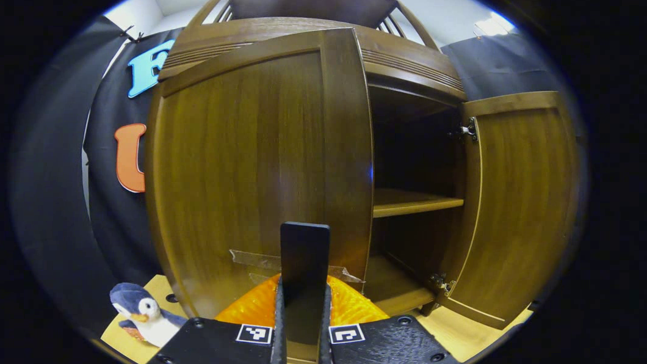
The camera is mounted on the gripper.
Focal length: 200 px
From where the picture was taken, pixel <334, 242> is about 14 cm away.
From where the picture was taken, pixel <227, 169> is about 16 cm away.
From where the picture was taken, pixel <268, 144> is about 15 cm away.
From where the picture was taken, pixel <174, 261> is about 18 cm away.
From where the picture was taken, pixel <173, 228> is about 17 cm away.
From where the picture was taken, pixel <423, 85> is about 25 cm away.
